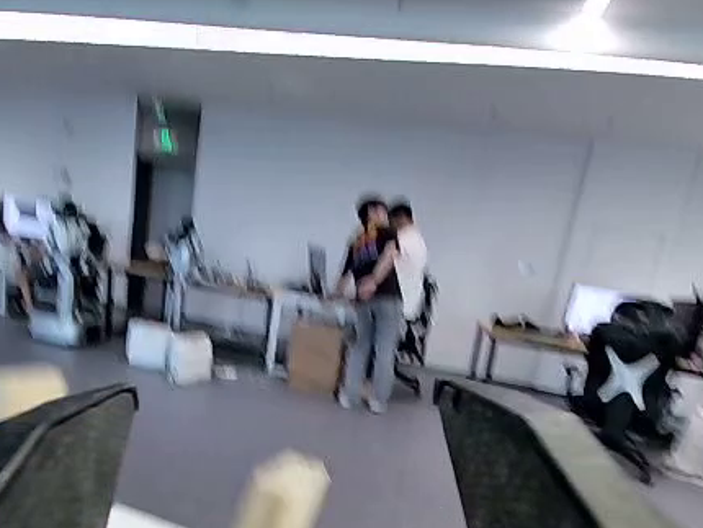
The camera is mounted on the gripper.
<question>distance camera the point at 465,427
Use a full sentence.</question>
<answer>The range from the camera to the point at 465,427 is 0.086 m.</answer>
<question>How far away from the viewer does the point at 533,486 sit? Use a full sentence.</question>
<answer>The distance between the lens and the point at 533,486 is 0.066 m.</answer>
<question>does the camera sit more than 0.1 m from the point at 530,461</question>
<answer>No.</answer>
<question>how far apart the point at 465,427 and the point at 466,463
Use a full sentence.</question>
<answer>The actual distance between the point at 465,427 and the point at 466,463 is close to 0.006 m.</answer>
<question>distance from the point at 530,461 to the point at 113,442? Use a full sentence.</question>
<answer>The point at 113,442 lies at a distance from the point at 530,461 of about 0.070 m.</answer>
<question>How far does the point at 113,442 lie from the point of view of this shot? Use a full sentence.</question>
<answer>The point at 113,442 has a depth from the camera of 0.084 m.</answer>
<question>Could you estimate how far the point at 466,463 is from the camera? Use a full sentence.</question>
<answer>From the viewpoint of this photo, the point at 466,463 is 0.084 m away.</answer>
<question>In this picture, how far from the camera is the point at 510,422? Use a full sentence.</question>
<answer>Measured from the camera, the point at 510,422 is 0.073 m away.</answer>
